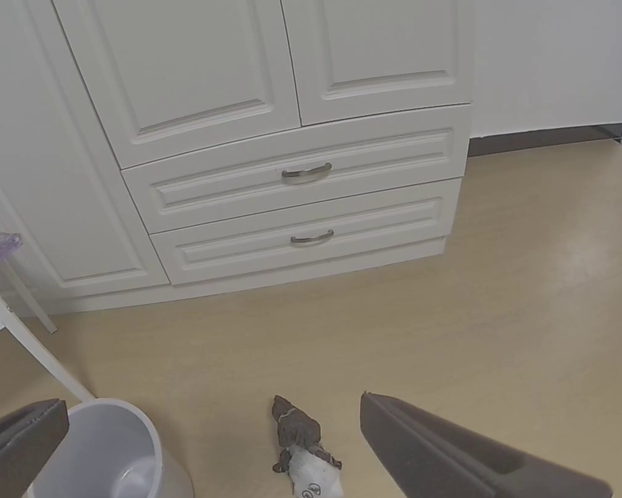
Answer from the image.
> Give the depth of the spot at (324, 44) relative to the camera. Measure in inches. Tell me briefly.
The camera sees the spot at (324, 44) at a depth of 21.5 in.
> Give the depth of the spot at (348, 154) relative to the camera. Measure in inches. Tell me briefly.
The camera sees the spot at (348, 154) at a depth of 27.5 in.
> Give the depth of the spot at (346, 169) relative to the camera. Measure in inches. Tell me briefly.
The camera sees the spot at (346, 169) at a depth of 28.4 in.
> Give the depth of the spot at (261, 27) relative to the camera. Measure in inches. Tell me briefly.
The camera sees the spot at (261, 27) at a depth of 19.7 in.
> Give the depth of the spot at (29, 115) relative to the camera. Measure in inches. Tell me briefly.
The camera sees the spot at (29, 115) at a depth of 17.9 in.
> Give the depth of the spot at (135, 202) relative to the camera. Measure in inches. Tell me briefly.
The camera sees the spot at (135, 202) at a depth of 25.6 in.
